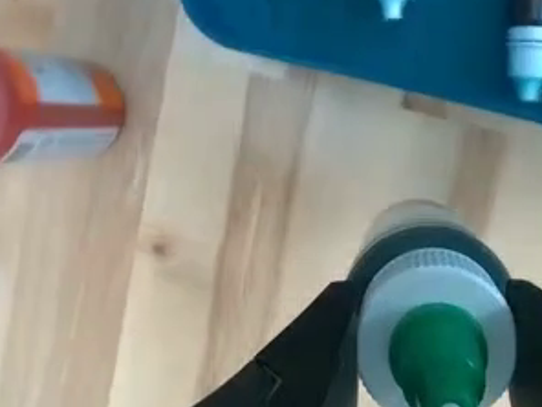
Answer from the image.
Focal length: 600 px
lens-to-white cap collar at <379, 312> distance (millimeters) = 92
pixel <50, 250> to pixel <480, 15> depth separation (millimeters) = 42
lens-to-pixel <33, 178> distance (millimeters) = 247
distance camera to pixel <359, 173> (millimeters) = 225
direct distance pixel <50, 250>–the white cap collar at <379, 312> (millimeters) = 188
